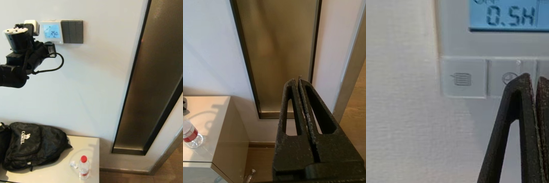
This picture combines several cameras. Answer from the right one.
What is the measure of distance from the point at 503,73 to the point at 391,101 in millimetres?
50

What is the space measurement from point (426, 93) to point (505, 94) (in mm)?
43

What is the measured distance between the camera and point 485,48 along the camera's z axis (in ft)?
0.38

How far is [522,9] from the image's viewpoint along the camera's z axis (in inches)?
4.31

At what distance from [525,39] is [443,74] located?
28mm

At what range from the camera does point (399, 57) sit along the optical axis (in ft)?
0.46

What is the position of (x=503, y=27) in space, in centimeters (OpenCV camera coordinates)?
(1.4, -1.9, 11.3)

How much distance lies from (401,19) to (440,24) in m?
0.02

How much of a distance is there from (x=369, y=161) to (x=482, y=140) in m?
0.05

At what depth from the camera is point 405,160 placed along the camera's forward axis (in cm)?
17.0

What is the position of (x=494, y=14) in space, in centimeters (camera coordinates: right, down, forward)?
(1.1, -2.2, 11.1)

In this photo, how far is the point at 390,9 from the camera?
0.13 meters

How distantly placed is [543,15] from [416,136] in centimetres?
7.7

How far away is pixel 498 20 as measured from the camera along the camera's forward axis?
0.11 m

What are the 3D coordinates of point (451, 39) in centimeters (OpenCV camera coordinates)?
(-0.1, -1.5, 11.6)

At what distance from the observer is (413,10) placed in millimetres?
131

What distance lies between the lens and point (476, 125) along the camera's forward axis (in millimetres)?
157

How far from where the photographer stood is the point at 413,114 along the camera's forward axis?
15.5 cm
